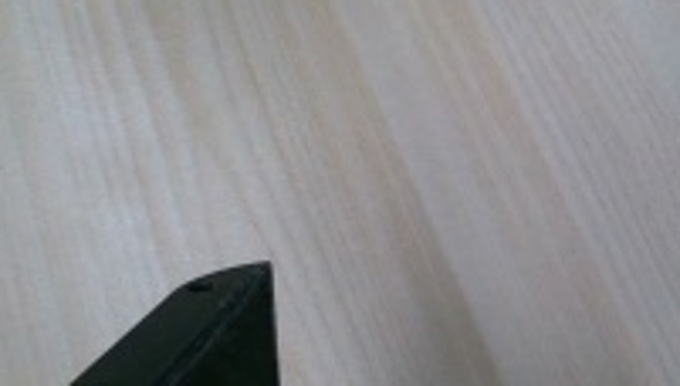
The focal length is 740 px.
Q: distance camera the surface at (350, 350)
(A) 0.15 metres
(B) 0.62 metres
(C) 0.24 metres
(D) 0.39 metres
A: A
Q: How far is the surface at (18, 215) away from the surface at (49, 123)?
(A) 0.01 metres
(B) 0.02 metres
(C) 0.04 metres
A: B
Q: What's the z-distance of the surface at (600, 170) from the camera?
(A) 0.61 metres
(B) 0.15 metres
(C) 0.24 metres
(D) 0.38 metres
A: B
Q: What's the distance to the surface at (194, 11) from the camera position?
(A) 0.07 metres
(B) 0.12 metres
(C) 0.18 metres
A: C
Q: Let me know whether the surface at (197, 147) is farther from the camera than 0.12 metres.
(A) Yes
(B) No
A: A
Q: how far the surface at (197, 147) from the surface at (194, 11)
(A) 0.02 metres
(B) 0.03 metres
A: B
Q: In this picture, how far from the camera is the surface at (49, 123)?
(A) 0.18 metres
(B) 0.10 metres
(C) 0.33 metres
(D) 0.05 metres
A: A
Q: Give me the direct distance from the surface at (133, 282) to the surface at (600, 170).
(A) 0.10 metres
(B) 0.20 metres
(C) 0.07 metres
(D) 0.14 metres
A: A
